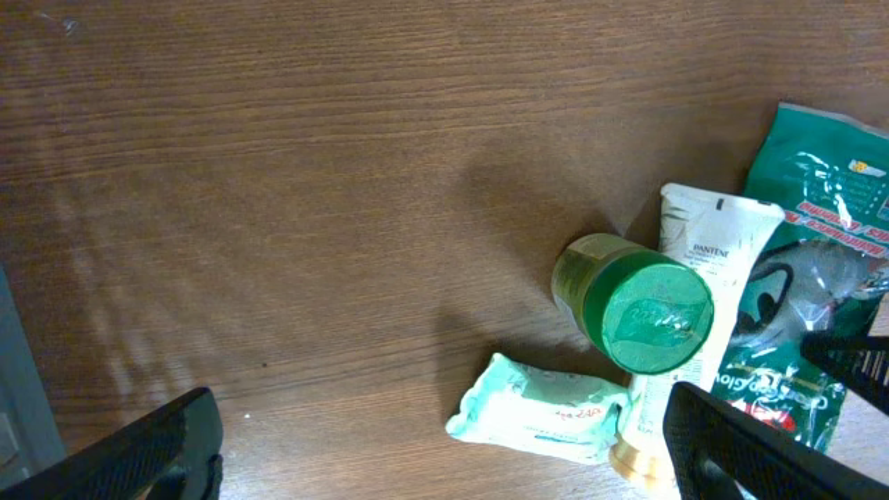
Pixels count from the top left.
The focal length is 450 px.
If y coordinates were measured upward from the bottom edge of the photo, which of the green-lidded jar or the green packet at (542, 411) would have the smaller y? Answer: the green packet
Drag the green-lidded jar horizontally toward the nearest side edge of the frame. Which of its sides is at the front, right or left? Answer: right
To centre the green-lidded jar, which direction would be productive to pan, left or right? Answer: right
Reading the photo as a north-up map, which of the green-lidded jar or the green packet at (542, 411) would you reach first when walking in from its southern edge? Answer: the green packet
